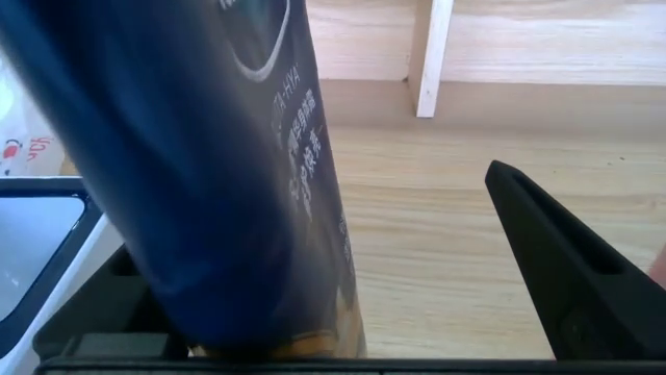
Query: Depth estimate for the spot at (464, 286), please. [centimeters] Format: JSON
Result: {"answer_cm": 19.6}
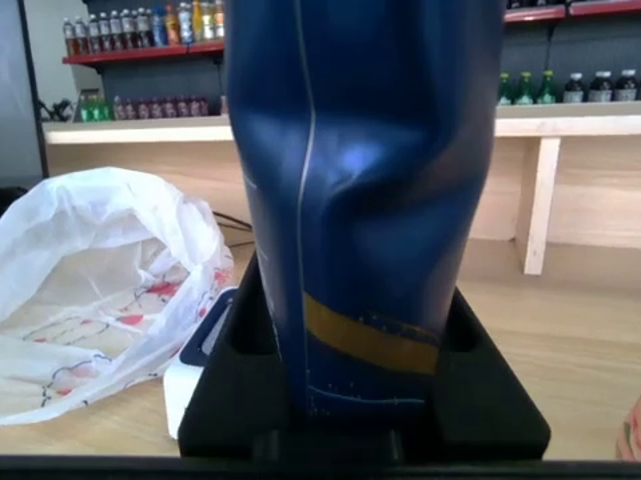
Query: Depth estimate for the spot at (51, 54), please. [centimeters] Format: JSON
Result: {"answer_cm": 241.0}
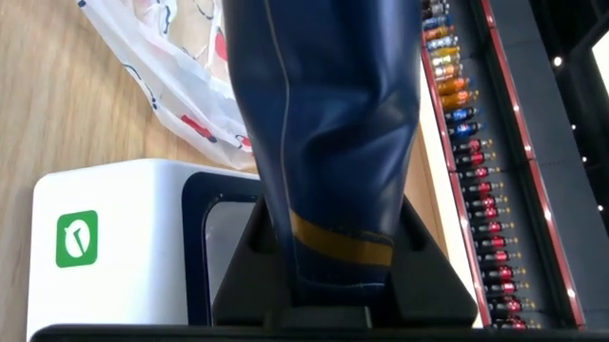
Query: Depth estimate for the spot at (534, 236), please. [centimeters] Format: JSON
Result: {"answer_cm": 163.2}
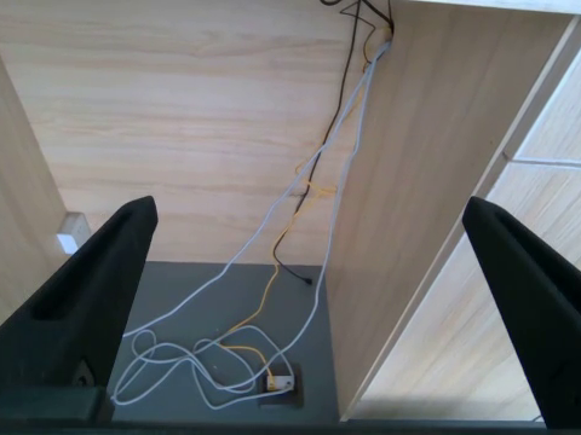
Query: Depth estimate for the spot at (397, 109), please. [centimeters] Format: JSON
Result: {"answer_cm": 67.9}
